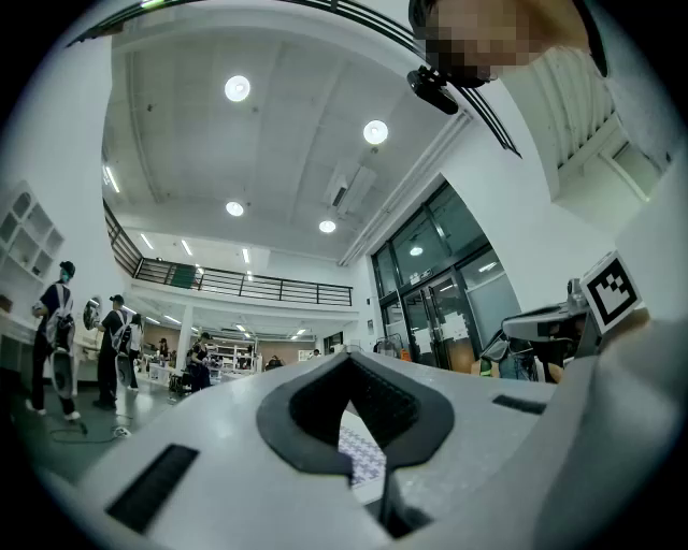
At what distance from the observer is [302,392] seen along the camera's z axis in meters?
0.068

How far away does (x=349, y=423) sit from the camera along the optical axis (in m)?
0.813

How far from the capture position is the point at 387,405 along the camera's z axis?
0.072 meters

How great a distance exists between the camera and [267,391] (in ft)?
0.208

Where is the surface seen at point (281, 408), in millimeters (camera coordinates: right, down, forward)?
(-27, 55, 56)

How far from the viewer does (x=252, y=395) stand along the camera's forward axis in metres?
0.060

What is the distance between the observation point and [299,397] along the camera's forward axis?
0.219ft

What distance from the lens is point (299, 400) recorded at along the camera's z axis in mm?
66

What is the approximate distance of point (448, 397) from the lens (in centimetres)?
5.4

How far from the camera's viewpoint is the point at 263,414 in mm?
51
